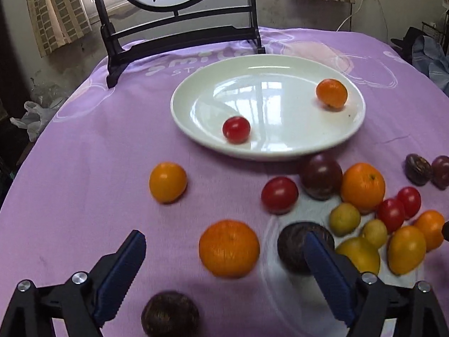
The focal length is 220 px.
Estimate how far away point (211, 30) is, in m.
0.42
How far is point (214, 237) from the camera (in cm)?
14.7
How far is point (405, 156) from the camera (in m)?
0.21
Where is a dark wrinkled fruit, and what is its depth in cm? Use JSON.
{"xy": [170, 317], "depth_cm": 12.4}
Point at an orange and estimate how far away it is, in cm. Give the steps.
Position in the image: (228, 246)
Edges: (199, 249), (259, 249)
Size in pixels = 259 − 199 = 60 px
Real size ≈ 4.2 cm
Depth = focal length × real size ÷ size in pixels = 220 × 4.2 ÷ 60 = 15.4 cm
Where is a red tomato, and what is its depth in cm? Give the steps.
Position in the image: (279, 195)
Edges: (268, 211), (290, 179)
Size in pixels = √((290 − 268)² + (211 − 179)²) = 39 px
Real size ≈ 3.3 cm
Depth = focal length × real size ÷ size in pixels = 220 × 3.3 ÷ 39 = 18.6 cm
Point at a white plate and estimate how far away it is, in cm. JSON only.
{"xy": [271, 91], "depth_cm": 30.5}
